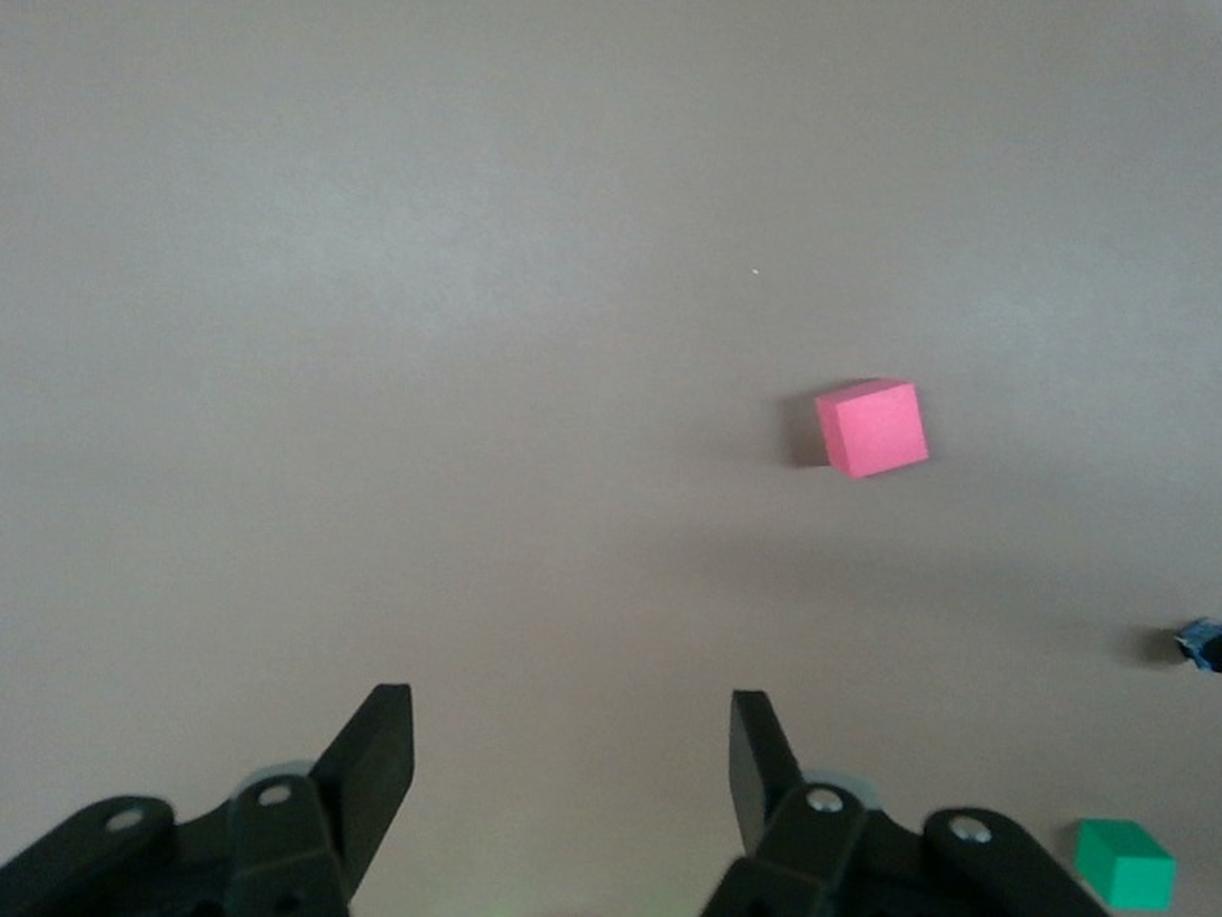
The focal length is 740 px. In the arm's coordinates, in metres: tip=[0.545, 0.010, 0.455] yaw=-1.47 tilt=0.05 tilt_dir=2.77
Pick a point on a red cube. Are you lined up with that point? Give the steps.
Red cube: at (871, 425)
Spot straight below the gripper: (617, 469)
Offset right in the picture ≈ 0.192 m
Offset up in the picture ≈ 0.038 m
Picture right, in the arm's axes = (cos(yaw), sin(yaw)) = (cos(-1.47), sin(-1.47)) = (0.101, -0.995)
Picture up, in the arm's axes = (-sin(yaw), cos(yaw)) = (0.995, 0.101)
Move = offset right × picture right + offset up × picture up = 0.192 × (0.101, -0.995) + 0.038 × (0.995, 0.101) = (0.057, -0.187) m
New position = tip + move = (0.545, 0.010) + (0.057, -0.187) = (0.602, -0.177) m
Distance to move = √(0.057² + (-0.187)²) = 0.195 m
Lined up (within 0.02 m)? 0.195 ≥ 0.02, so no
